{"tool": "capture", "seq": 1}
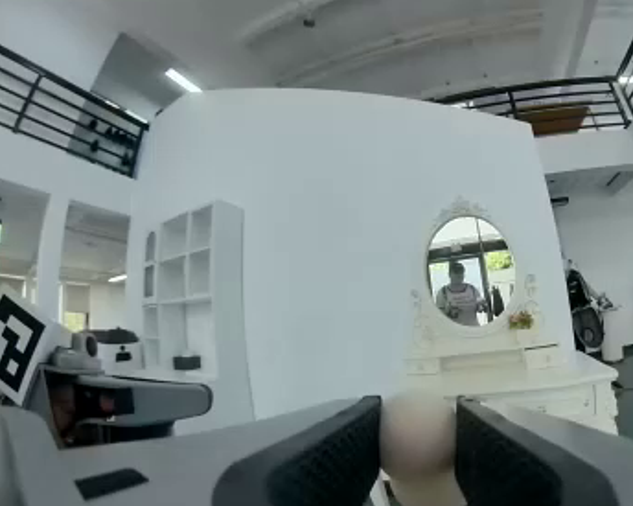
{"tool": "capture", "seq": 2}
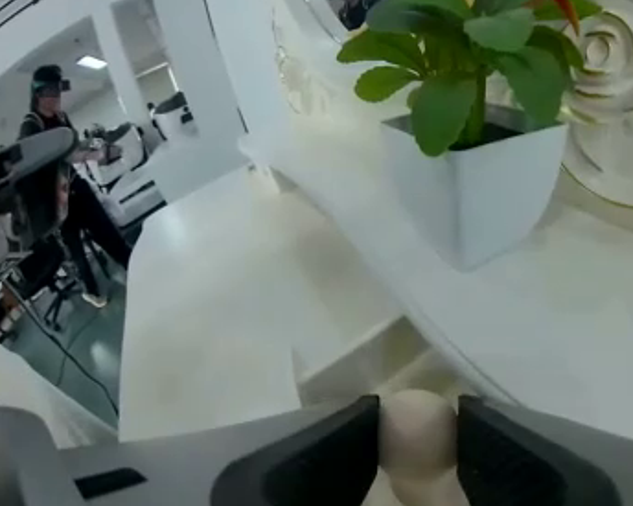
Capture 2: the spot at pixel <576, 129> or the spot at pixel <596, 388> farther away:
The spot at pixel <576, 129>.
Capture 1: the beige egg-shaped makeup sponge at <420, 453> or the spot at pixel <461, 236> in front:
The beige egg-shaped makeup sponge at <420, 453>.
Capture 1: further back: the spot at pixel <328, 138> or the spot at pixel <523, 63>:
The spot at pixel <523, 63>.
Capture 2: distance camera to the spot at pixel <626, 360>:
0.2 feet.
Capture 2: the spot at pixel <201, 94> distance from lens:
4.7 feet.
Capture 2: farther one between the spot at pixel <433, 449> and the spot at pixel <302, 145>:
The spot at pixel <302, 145>.
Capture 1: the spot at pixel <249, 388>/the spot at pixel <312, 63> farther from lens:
The spot at pixel <312, 63>.
